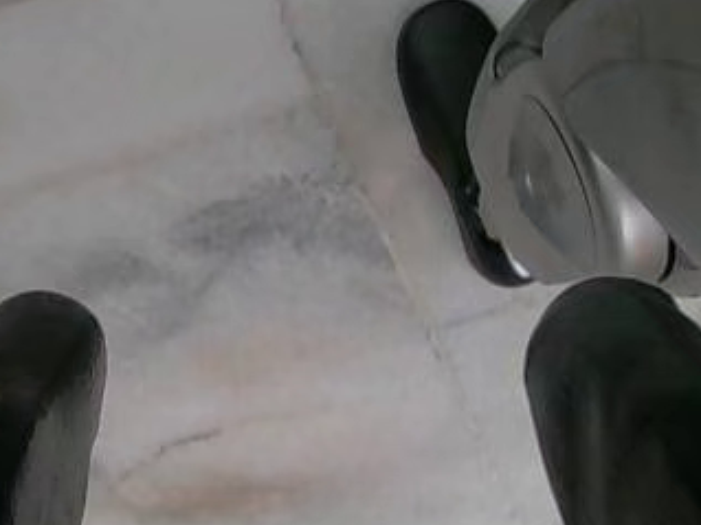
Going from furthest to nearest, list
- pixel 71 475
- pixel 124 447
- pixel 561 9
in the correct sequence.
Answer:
pixel 124 447 → pixel 561 9 → pixel 71 475

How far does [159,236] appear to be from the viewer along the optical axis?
605 mm

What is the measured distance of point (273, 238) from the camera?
0.61 m

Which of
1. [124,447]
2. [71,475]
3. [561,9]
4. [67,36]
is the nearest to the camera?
[71,475]

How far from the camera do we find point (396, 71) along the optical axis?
0.58m

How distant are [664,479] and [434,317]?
21.96 inches

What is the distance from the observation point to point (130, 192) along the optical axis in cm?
59.6

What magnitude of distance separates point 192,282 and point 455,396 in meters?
0.21

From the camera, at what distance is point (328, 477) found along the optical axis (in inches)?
25.74

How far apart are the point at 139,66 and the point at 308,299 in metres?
0.19

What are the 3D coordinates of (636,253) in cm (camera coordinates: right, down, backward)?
(8.2, -0.2, -26.7)

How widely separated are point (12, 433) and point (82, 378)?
0.02 metres

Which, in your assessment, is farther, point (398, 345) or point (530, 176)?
point (398, 345)

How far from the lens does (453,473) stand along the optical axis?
0.66 meters

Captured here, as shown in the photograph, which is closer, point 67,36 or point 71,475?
point 71,475

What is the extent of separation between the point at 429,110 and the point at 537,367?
470 millimetres

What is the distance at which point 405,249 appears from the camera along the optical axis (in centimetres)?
61.8

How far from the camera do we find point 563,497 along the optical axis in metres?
0.10

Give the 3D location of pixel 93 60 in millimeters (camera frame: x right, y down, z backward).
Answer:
(-167, -132, -571)

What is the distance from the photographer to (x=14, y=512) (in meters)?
0.07

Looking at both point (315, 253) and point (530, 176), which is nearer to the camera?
point (530, 176)

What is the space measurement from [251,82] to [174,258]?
132mm

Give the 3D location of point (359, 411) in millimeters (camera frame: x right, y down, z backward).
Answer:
(7, 110, -642)
